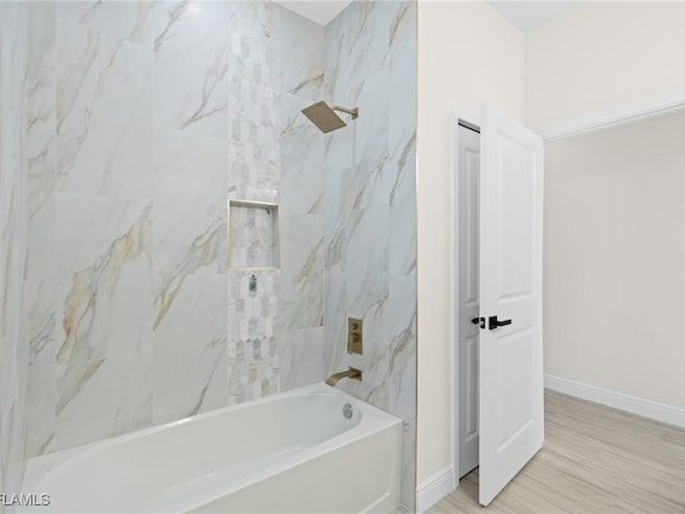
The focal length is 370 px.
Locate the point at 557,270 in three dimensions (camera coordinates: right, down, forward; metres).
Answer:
(2.06, 0.13, 3.45)

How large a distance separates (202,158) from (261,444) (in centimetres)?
163

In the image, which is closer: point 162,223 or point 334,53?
point 162,223

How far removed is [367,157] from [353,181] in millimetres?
171

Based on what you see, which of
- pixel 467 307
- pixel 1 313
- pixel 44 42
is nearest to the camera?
pixel 1 313

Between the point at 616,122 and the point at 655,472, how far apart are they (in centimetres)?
206

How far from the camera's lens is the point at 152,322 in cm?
185

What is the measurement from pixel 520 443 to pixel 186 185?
237cm

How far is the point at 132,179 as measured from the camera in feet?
5.89

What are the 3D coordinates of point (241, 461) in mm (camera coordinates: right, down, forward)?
(-547, 1116, 2018)

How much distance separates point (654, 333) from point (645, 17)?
7.47 feet

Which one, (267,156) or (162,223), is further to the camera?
(267,156)

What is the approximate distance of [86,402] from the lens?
5.53 feet

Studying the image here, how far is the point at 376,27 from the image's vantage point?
6.82 ft

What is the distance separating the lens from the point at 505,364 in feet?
6.53

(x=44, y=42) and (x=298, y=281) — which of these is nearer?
(x=44, y=42)

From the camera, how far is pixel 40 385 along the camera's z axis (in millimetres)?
1588

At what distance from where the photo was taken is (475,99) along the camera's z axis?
2.17 meters

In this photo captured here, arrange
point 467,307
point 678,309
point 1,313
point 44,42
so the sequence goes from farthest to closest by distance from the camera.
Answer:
point 678,309 > point 467,307 > point 44,42 > point 1,313

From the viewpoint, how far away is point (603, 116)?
215 cm

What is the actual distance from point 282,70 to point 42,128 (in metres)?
1.31

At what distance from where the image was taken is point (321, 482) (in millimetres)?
1561

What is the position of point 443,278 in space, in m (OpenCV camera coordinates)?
(0.55, 0.11, 1.98)
